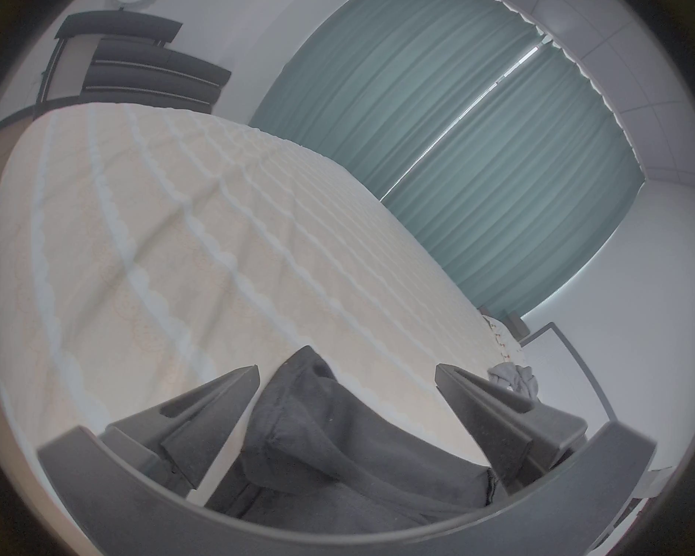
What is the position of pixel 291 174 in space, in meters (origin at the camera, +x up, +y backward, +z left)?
(0.251, -0.423, 0.135)

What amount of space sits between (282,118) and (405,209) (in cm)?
144.8

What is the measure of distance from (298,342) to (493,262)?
1.779 metres

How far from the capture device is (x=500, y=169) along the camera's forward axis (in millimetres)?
1102

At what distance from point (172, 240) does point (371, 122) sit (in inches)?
66.86

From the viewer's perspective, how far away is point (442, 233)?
1447 mm

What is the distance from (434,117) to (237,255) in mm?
1699

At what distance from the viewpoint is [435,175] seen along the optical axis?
4.254 ft

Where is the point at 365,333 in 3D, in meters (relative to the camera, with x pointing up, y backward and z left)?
(-0.071, -0.243, -0.023)

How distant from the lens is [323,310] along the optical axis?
215 millimetres

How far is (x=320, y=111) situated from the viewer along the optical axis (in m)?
1.336

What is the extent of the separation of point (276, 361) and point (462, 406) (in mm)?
131

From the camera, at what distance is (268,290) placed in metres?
0.179

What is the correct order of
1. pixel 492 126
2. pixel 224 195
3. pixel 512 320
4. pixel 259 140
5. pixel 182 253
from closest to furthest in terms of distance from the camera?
pixel 182 253 → pixel 224 195 → pixel 259 140 → pixel 492 126 → pixel 512 320

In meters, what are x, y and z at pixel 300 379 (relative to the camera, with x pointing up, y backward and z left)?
(-0.079, -0.138, 0.037)

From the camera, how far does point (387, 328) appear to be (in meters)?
0.284

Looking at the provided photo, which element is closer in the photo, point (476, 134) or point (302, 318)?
point (302, 318)

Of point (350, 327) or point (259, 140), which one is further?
point (259, 140)

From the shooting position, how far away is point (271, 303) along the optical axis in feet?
0.562

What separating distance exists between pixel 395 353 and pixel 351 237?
0.855 feet

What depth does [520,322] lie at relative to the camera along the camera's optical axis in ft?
4.453

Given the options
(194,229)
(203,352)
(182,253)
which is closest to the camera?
(203,352)
